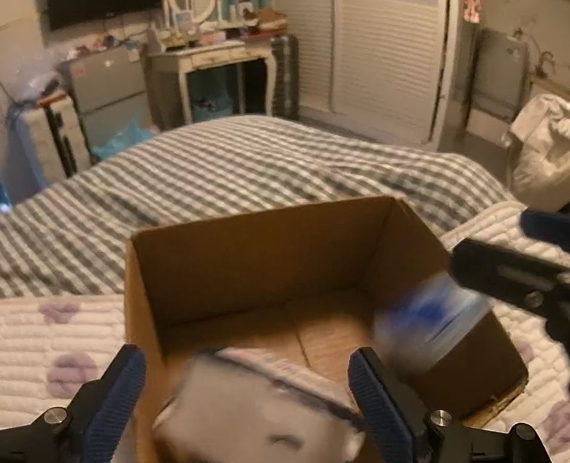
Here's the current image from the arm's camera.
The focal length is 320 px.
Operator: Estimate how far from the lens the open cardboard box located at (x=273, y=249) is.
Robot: 9.8 inches
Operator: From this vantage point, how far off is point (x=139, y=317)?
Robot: 6.8 inches
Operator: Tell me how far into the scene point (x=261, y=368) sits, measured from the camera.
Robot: 5.0 inches
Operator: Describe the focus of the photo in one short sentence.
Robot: The photo is soft overall, with strong blur on the items in the foreground.
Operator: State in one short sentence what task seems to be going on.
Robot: A gripper seems to be putting items into a box or taking them out.
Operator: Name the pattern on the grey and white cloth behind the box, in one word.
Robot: Checkered
